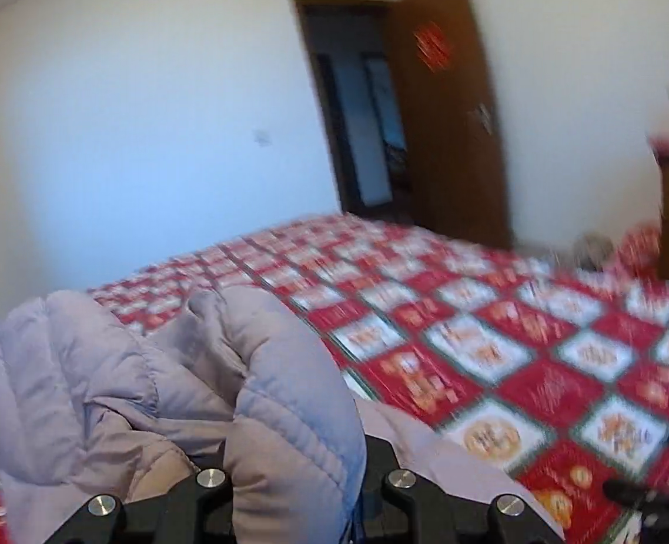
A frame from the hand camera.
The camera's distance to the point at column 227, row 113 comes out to 2.06 metres.
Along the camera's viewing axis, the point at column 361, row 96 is 4.07 metres out.
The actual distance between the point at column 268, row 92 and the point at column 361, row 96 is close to 2.29 metres.
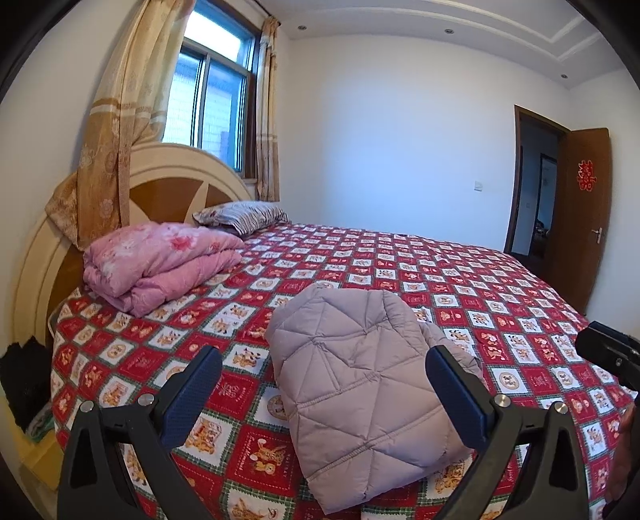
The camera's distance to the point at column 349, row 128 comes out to 2.06 metres.
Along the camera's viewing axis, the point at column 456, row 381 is 0.08 metres out.
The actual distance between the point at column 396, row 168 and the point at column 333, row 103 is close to 0.91 metres.
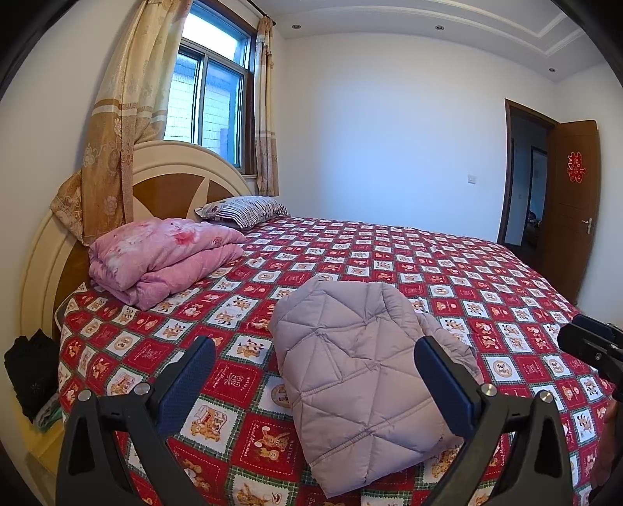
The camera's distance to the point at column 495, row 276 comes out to 0.80 metres.
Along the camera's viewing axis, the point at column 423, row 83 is 1.68 metres out.
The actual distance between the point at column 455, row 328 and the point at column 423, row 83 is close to 2.44 metres.
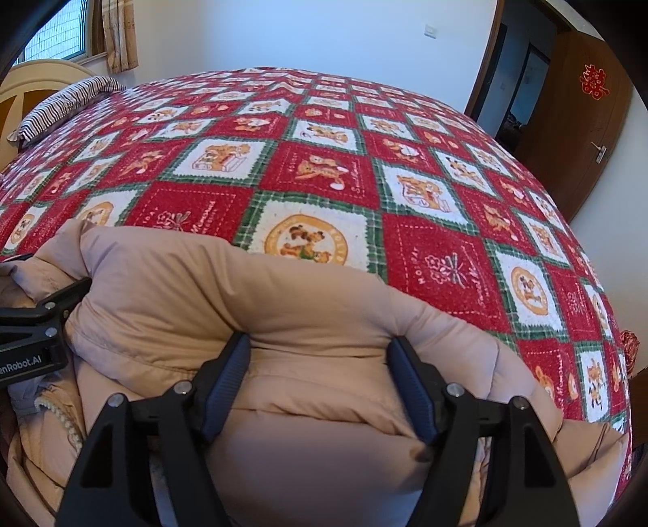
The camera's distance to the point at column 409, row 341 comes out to 0.11 metres.
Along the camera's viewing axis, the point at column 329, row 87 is 0.49 metres out.
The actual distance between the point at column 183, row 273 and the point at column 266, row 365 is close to 0.05 metres.
